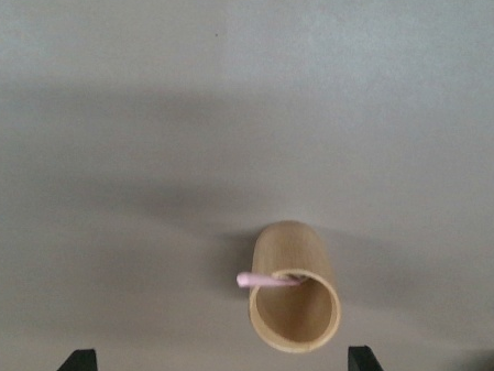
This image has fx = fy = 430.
Prompt: Distance of the brown cylindrical holder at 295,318 from the lens (cm)? No need to be exact. Leave out the unit.
Response: 43

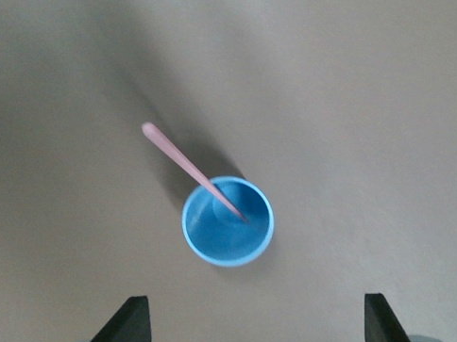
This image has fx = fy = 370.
Prompt: Distance of the pale-pink chopstick from the lens (cm)? No need to be exact. Leave out the unit.
Response: 31

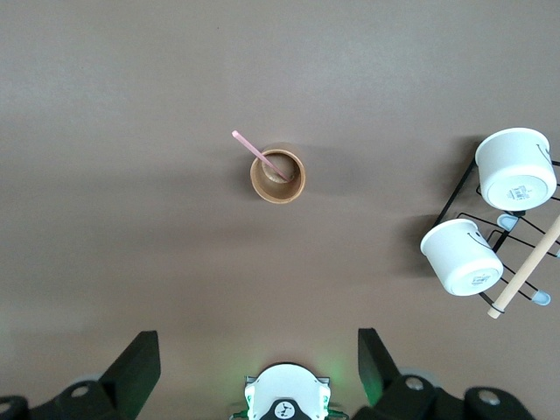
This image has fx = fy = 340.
Prompt: Distance of the pale-pink chopstick from the lens (cm)? No need to be exact. Leave out the unit.
Response: 51

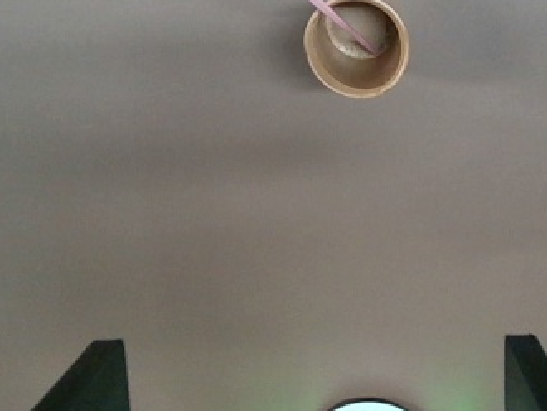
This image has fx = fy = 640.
Prompt: Distance of the brown cylindrical holder at 353,73 from the lens (cm)? No need to be exact. Leave out the unit.
Response: 58

